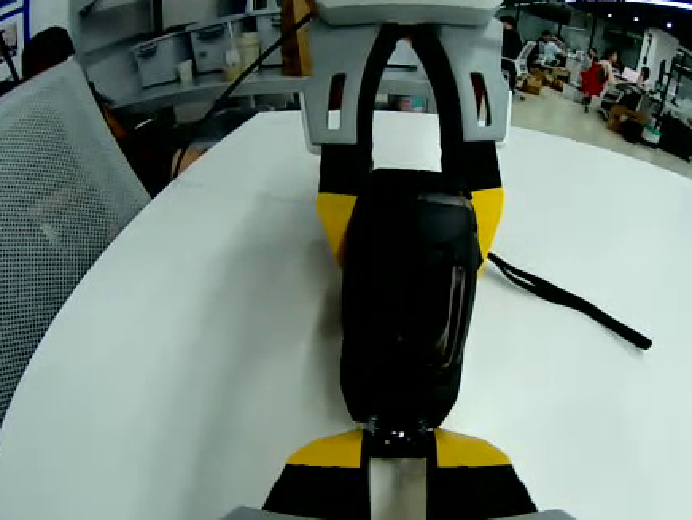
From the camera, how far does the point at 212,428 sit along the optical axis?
13.4 cm

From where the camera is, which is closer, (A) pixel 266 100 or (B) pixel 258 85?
(B) pixel 258 85

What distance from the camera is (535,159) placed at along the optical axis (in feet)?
1.125

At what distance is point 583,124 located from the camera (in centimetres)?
305.2

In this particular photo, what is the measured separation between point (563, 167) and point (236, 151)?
1.285 feet

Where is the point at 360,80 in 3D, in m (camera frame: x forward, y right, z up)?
(0.131, 0.004, 0.078)

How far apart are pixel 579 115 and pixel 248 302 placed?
4848mm

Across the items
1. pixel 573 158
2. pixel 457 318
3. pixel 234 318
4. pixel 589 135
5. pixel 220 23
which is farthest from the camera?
pixel 589 135

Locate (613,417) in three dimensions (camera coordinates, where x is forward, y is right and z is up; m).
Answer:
(0.116, 0.131, -0.080)

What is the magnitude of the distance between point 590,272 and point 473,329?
0.377 feet

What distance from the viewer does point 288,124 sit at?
17.16 inches

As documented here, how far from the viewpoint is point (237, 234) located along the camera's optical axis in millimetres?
244

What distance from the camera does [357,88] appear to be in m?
0.133

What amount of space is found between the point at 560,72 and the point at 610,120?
3.923ft

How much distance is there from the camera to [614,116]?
9.901 feet

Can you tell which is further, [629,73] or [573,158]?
[629,73]

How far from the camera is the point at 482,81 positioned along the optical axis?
0.414ft
